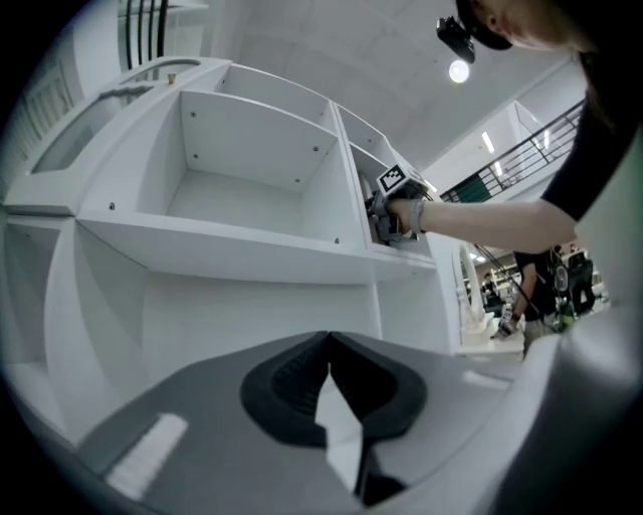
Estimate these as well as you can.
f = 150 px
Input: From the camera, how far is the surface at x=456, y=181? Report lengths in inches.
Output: The surface at x=456, y=181 sits about 128.0 in away.
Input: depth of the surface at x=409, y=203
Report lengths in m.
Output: 0.274 m.
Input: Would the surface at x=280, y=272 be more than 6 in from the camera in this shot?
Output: Yes.
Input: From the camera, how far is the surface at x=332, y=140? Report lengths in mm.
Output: Roughly 345 mm from the viewpoint.
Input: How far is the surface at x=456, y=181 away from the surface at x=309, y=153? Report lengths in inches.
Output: 200.4 in or so.
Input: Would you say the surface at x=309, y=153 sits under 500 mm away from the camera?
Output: Yes.
